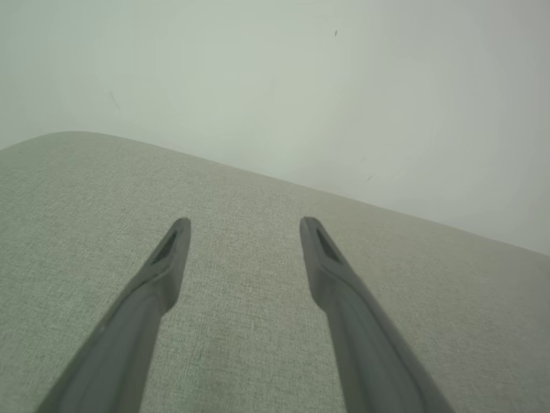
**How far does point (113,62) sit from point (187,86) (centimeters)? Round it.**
15 cm

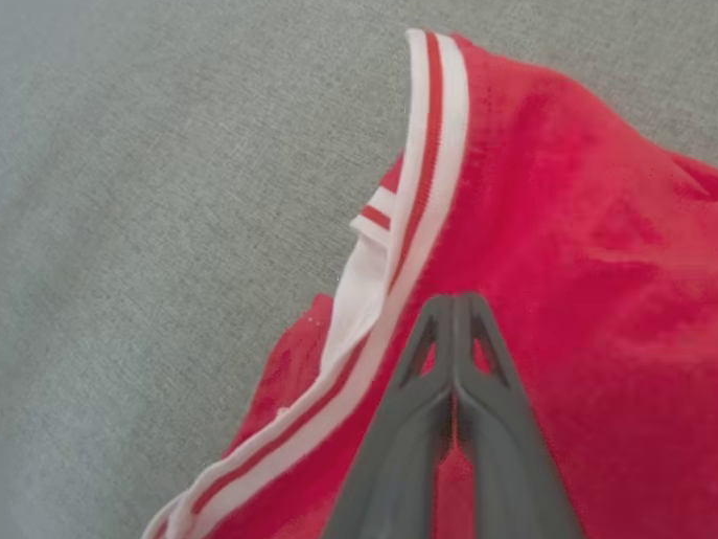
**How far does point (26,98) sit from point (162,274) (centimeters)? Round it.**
18 cm

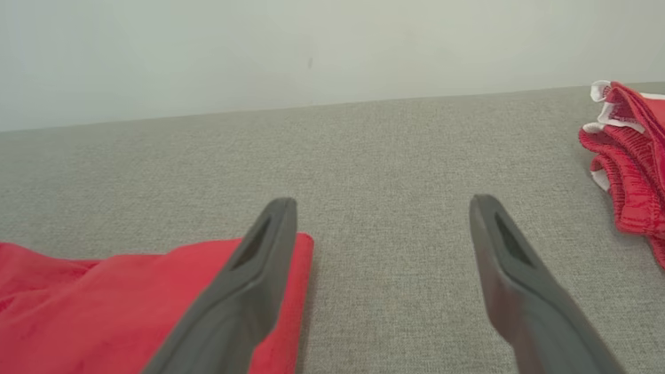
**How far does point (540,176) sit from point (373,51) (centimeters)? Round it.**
34 cm

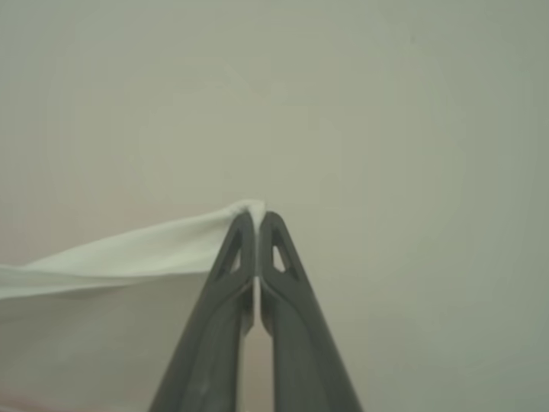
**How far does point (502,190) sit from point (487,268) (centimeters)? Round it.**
7 cm

